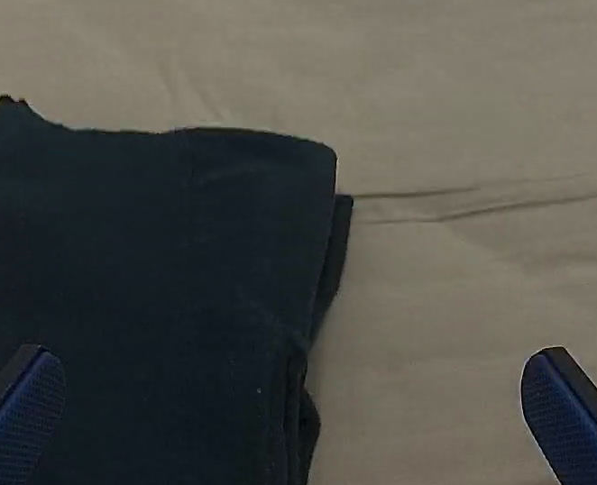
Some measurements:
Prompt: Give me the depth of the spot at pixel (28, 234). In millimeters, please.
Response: 277 mm

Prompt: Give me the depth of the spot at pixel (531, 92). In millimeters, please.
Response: 326 mm

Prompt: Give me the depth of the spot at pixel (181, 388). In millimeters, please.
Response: 215 mm

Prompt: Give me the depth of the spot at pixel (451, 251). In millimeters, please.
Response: 257 mm

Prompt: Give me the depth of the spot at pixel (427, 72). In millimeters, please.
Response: 350 mm

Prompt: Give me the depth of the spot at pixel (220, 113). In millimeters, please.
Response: 340 mm

